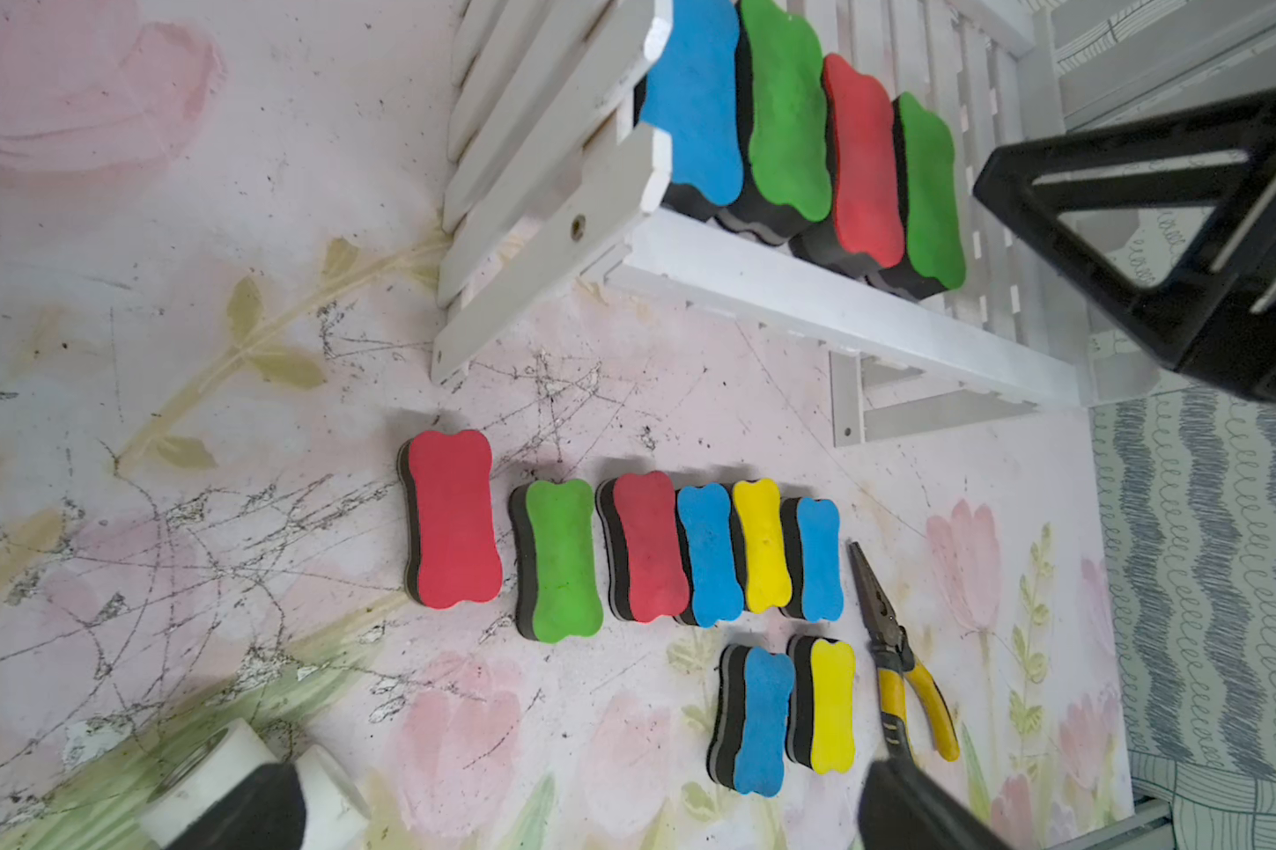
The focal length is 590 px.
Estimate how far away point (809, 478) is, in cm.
40.0
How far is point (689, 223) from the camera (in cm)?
17.6
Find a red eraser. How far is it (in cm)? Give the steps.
Position in the image: (455, 574)
Edge pixels: (410, 521), (492, 516)
Apparent span = sqrt((492 - 410)**2 + (521 - 516)**2) = 82 px
Physical span ~ 3.5 cm
Depth = focal length * physical span / apparent span = 590 * 3.5 / 82 = 25.2 cm
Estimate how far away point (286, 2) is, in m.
0.27
